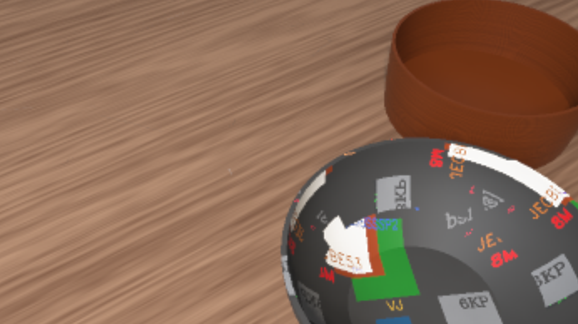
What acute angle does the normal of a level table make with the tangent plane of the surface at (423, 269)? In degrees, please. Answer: 90
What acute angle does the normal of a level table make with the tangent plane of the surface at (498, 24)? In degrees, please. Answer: 1
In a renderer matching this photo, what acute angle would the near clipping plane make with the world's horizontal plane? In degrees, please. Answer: 45
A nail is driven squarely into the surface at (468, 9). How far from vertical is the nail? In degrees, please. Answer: 89
